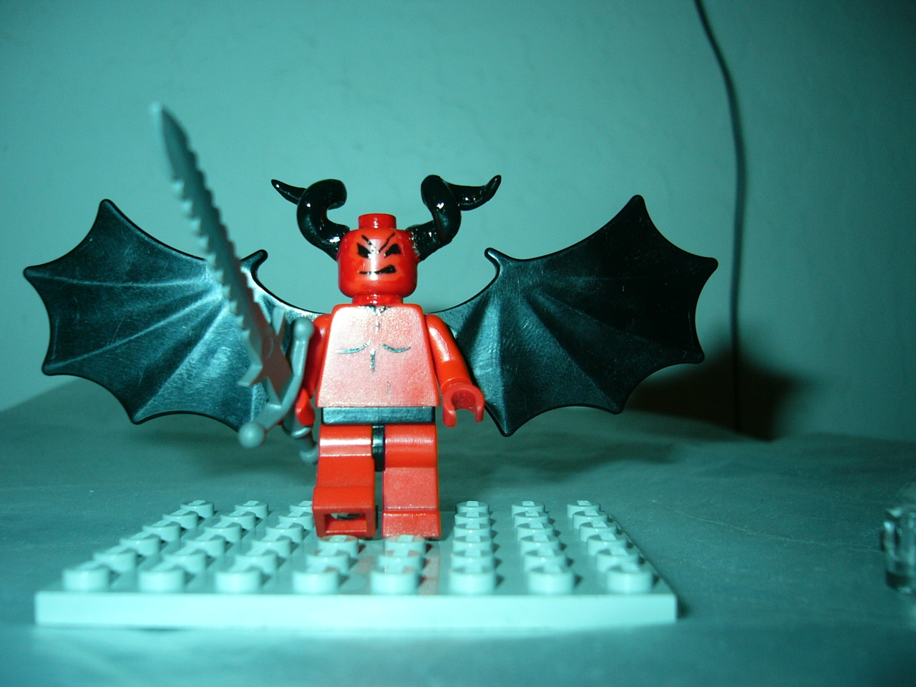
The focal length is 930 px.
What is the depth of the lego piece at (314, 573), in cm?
11.4
